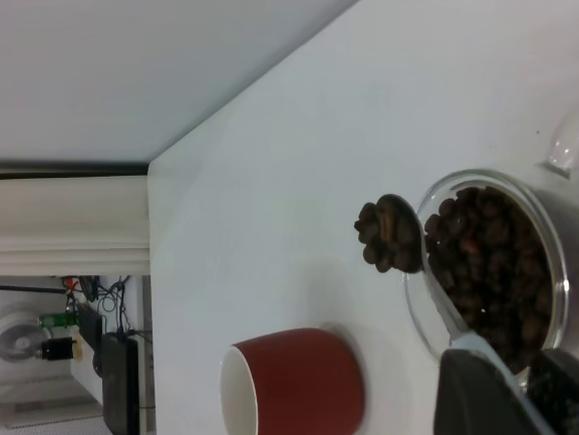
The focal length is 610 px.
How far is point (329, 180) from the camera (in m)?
0.487
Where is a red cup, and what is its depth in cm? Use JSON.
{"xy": [291, 383], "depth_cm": 42.1}
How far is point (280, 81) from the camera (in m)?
0.564
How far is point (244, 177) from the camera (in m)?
0.647
